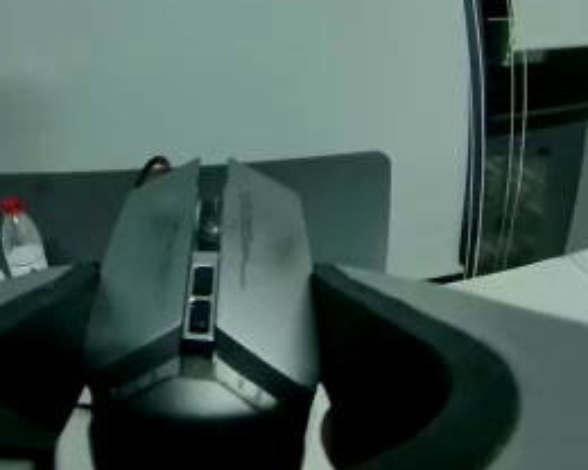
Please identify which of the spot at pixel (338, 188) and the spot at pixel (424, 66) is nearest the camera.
the spot at pixel (338, 188)
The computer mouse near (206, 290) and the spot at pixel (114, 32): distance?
24.0in
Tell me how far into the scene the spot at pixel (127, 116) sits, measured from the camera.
22.3in
